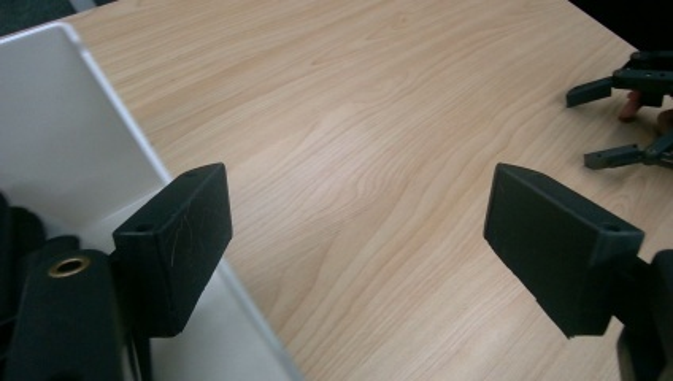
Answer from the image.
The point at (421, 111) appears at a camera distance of three hundred forty-nine millimetres.
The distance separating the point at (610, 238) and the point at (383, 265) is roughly two hundred twelve millimetres.
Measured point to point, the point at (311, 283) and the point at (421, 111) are two hundred three millimetres apart.
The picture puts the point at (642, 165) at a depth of three hundred fifty-five millimetres.
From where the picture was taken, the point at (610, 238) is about sixty-seven millimetres away.
